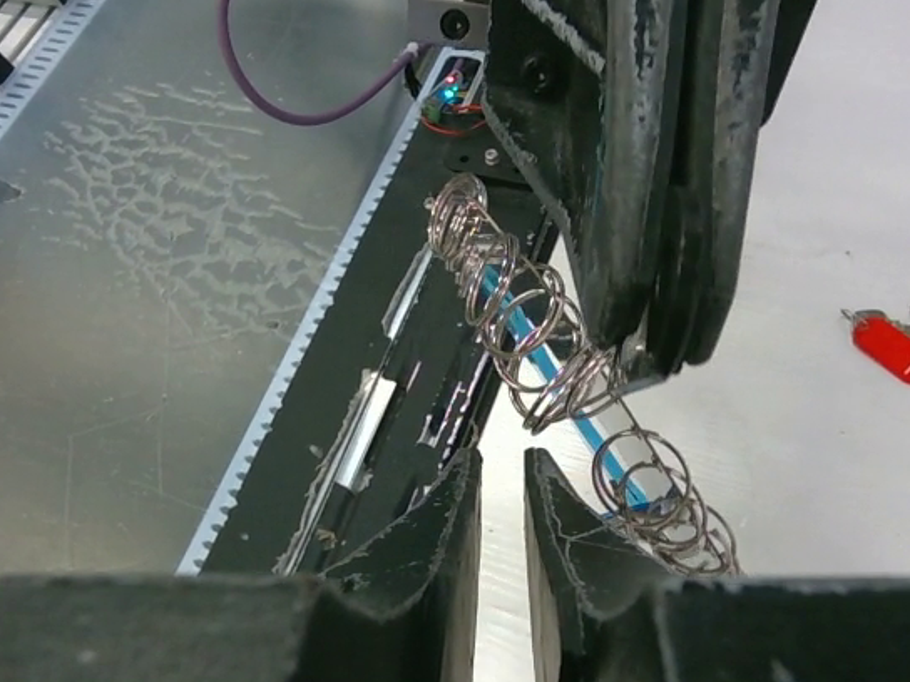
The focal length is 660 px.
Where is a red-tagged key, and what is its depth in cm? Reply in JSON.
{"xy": [874, 335], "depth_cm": 36.7}
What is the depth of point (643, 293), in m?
0.07
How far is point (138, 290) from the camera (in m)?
0.46
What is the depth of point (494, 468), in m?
0.38
